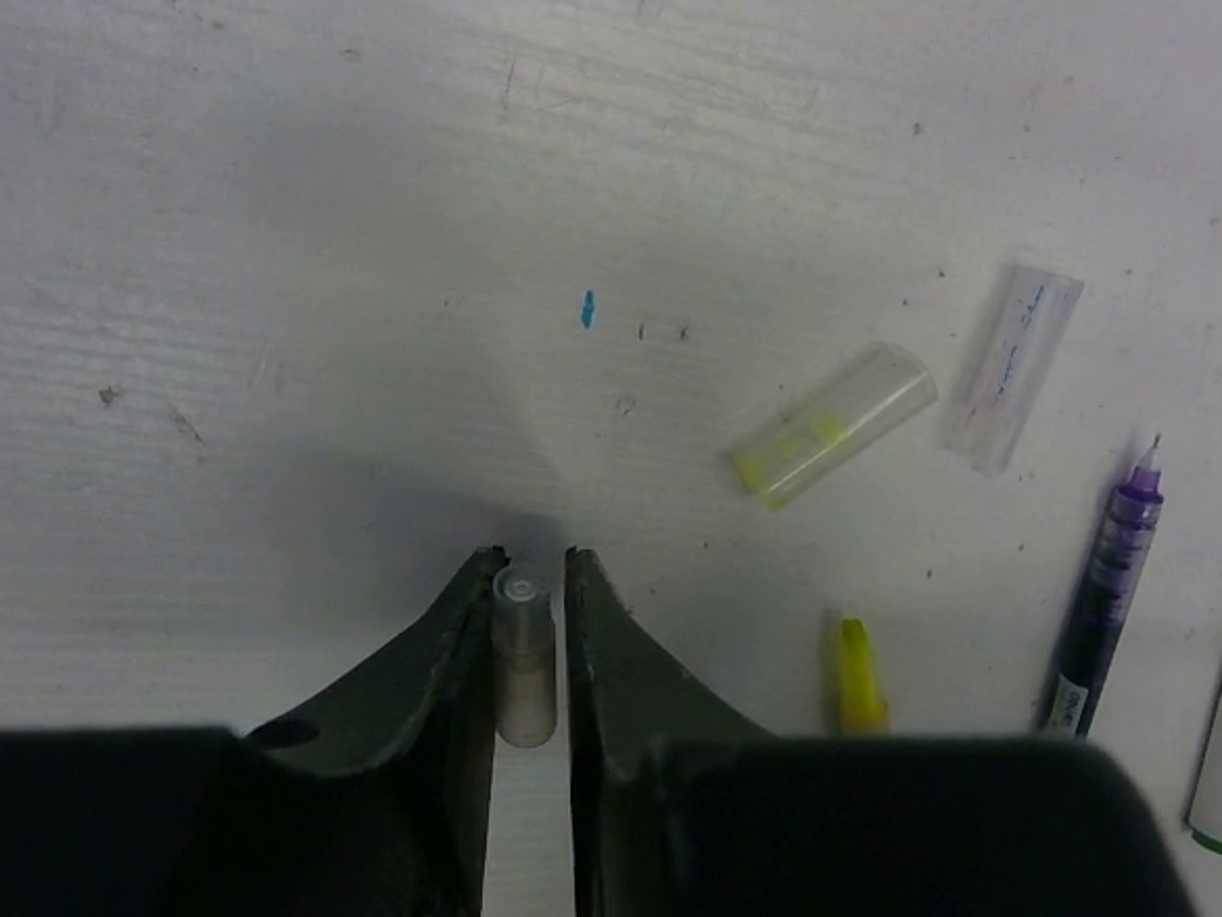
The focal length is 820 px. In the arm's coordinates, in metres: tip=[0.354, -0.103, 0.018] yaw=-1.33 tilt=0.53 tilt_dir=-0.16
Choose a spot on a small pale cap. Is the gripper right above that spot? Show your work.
Small pale cap: at (521, 669)
Spot straight below the gripper: (540, 539)
Error right in the image ≈ -0.008 m
Error up in the image ≈ -0.008 m
Image right, in the arm's axes = (cos(yaw), sin(yaw)) = (cos(-1.33), sin(-1.33)) = (0.238, -0.971)
Image up, in the arm's axes = (-sin(yaw), cos(yaw)) = (0.971, 0.238)
Move = error right * image right + error up * image up = -0.008 * (0.238, -0.971) + (-0.008) * (0.971, 0.238) = (-0.010, 0.006) m
New position = tip + move = (0.354, -0.103) + (-0.010, 0.006) = (0.344, -0.097) m
Distance to move = sqrt((-0.010)^2 + 0.006^2) = 0.012 m
Lined up (within 0.02 m)? 0.012 < 0.02, so yes
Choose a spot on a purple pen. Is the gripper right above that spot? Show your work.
Purple pen: at (1106, 583)
Spot straight below the gripper: (540, 539)
Error right in the image ≈ 0.133 m
Error up in the image ≈ -0.024 m
Image right, in the arm's axes = (cos(yaw), sin(yaw)) = (cos(-1.33), sin(-1.33)) = (0.238, -0.971)
Image up, in the arm's axes = (-sin(yaw), cos(yaw)) = (0.971, 0.238)
Move = error right * image right + error up * image up = 0.133 * (0.238, -0.971) + (-0.024) * (0.971, 0.238) = (0.008, -0.135) m
New position = tip + move = (0.354, -0.103) + (0.008, -0.135) = (0.362, -0.238) m
Distance to move = sqrt(0.008^2 + (-0.135)^2) = 0.135 m
Lined up (within 0.02 m)? 0.135 >= 0.02, so no
